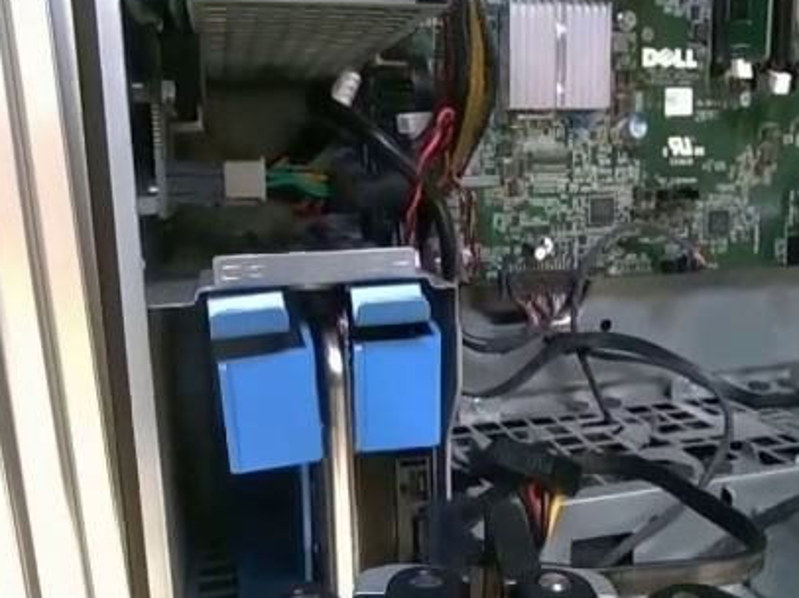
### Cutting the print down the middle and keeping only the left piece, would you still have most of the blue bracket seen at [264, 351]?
yes

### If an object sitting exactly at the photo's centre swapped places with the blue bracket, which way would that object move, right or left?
left

